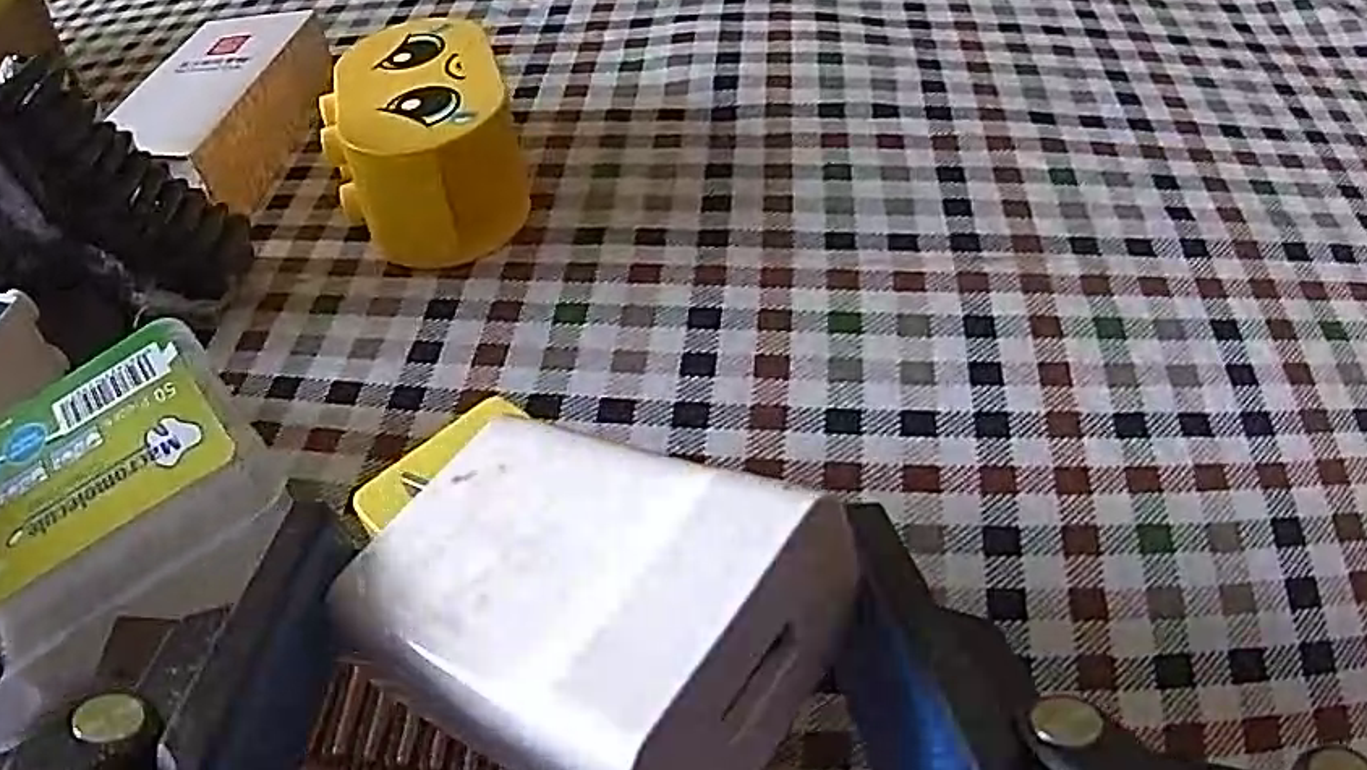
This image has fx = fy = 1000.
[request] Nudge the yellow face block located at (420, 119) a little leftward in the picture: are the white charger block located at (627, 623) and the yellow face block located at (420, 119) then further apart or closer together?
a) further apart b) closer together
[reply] a)
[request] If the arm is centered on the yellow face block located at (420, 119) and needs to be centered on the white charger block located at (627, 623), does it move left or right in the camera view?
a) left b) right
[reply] b)
